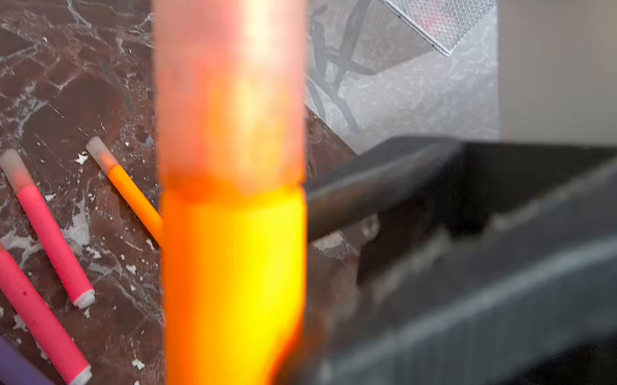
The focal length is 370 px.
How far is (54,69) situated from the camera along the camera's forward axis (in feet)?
1.119

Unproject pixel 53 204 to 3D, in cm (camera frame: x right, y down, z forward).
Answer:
(-20.7, 1.0, 26.7)

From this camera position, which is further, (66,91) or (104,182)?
(66,91)

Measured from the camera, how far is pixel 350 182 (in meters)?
0.086

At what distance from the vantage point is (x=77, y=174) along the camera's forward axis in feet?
0.967

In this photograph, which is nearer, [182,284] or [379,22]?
[182,284]

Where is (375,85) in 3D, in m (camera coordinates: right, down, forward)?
(0.111, -0.178, 0.671)

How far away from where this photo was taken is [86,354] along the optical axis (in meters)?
0.231

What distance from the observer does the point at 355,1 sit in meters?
0.628

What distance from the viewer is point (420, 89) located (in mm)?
650

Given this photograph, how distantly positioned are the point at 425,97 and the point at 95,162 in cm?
52.8

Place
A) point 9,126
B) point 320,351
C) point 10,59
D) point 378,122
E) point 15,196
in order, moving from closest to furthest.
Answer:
1. point 320,351
2. point 15,196
3. point 9,126
4. point 10,59
5. point 378,122

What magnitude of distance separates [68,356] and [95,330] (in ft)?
0.095

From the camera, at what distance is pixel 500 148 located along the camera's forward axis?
102 millimetres

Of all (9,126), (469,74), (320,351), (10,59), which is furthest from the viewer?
(469,74)

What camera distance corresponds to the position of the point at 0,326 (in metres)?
0.207

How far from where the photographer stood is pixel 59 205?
27.0 centimetres

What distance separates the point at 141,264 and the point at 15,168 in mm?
123

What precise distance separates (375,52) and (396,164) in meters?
0.602

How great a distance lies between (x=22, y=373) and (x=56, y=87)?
258mm

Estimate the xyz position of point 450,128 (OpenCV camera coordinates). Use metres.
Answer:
(0.225, -0.102, 0.659)

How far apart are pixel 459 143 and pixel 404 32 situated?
0.575 metres

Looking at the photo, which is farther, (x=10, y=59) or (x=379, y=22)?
(x=379, y=22)
